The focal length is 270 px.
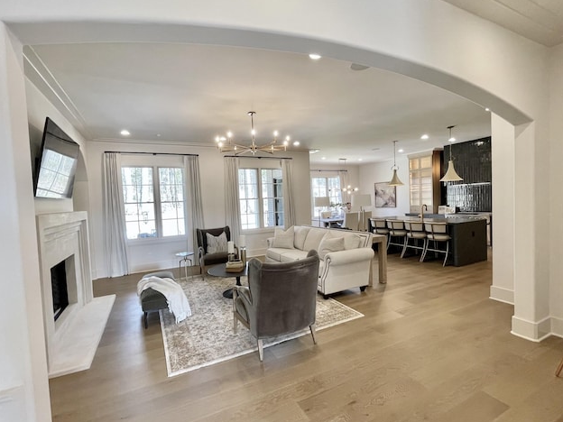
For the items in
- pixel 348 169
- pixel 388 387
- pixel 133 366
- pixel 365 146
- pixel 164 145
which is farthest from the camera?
pixel 348 169

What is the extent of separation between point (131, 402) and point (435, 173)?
31.8ft

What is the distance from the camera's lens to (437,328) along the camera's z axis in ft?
10.3

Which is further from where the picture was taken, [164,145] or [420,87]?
[164,145]

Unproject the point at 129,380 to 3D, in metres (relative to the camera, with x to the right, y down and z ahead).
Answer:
(-1.36, 1.52, 2.42)

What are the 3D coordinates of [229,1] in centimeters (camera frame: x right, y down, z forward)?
(-25, -100, 129)

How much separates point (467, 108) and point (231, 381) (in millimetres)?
5308

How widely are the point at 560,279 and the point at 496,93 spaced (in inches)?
82.0

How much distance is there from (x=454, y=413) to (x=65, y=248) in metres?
4.49

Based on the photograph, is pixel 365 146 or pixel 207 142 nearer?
pixel 207 142

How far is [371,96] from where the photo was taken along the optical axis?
3866 mm

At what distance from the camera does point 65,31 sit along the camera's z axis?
1.17 meters

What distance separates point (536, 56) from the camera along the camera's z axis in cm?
269

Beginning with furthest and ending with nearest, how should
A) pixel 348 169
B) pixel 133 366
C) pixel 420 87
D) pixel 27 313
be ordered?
pixel 348 169 > pixel 420 87 > pixel 133 366 > pixel 27 313

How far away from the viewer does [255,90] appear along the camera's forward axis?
11.4 feet

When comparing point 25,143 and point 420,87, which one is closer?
point 25,143

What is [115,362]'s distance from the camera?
2700mm

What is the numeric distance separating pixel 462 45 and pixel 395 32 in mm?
736

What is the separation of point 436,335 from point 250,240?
5.18 meters

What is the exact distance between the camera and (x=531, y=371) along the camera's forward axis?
2329mm

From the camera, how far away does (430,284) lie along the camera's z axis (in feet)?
15.2

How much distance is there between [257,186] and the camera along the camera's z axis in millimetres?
7535

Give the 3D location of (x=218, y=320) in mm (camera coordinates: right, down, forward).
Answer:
(-822, 1435, 3555)
